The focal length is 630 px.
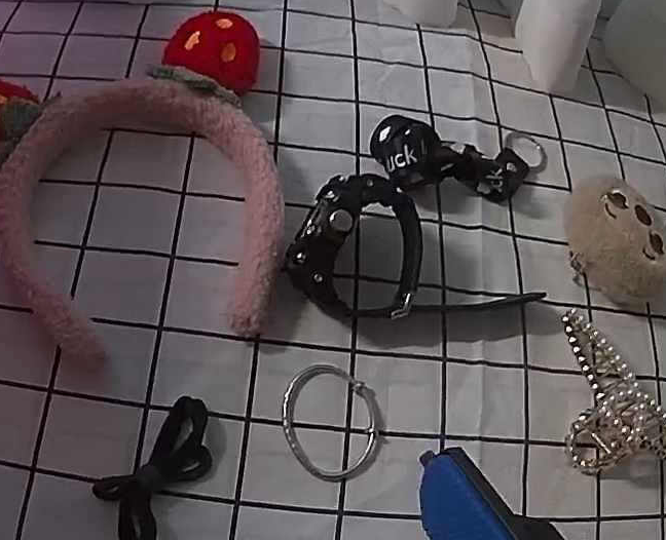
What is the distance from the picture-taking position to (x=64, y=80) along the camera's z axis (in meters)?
0.350

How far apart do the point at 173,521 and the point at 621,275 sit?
0.259 meters

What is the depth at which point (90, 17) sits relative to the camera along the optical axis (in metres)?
0.378

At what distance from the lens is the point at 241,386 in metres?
0.290

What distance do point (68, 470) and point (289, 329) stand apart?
0.409 ft

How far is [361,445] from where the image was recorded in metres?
0.288

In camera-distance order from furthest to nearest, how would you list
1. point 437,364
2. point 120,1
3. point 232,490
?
point 120,1, point 437,364, point 232,490

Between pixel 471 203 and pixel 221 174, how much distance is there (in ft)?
0.470

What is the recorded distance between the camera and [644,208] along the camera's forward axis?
336 mm

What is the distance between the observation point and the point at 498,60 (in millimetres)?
420

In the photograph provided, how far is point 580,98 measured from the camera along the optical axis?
419mm

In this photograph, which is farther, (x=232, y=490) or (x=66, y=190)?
(x=66, y=190)

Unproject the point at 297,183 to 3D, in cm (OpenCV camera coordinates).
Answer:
(-1.9, -4.7, 34.4)

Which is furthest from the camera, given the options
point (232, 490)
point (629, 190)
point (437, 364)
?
point (629, 190)

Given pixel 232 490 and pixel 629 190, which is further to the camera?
pixel 629 190

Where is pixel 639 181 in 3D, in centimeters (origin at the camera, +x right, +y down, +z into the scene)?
(21.5, -5.9, 39.6)

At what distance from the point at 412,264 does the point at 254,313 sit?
0.079 metres

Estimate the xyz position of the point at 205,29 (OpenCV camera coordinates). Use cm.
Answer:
(-6.9, -13.9, 34.0)

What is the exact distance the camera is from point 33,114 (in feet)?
0.969

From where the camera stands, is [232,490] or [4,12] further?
[4,12]

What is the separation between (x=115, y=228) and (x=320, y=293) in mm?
113

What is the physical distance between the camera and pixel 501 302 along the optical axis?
1.073 ft

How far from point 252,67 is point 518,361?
0.714ft
